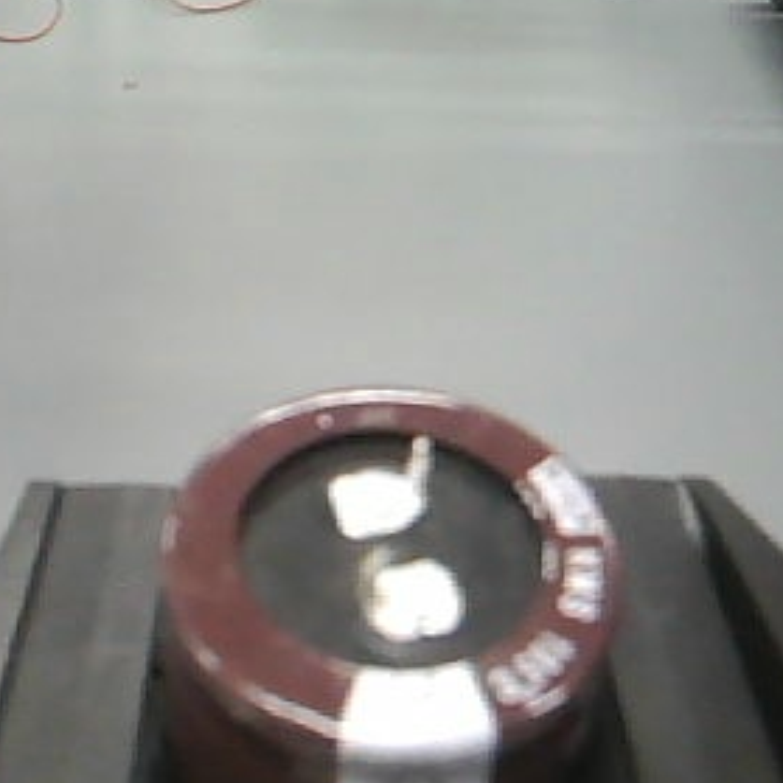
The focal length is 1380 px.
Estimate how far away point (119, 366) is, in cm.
188.3
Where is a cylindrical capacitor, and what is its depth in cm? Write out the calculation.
Location: (388, 571)
Opposite edges: (164, 656), (604, 656)
Size in the image = 604 - 164 = 440 px
True size: about 2.8 cm
Depth = focal length * true size / size in the image = 1380 * 2.8 / 440 = 8.8 cm
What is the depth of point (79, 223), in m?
2.16
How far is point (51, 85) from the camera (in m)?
2.56
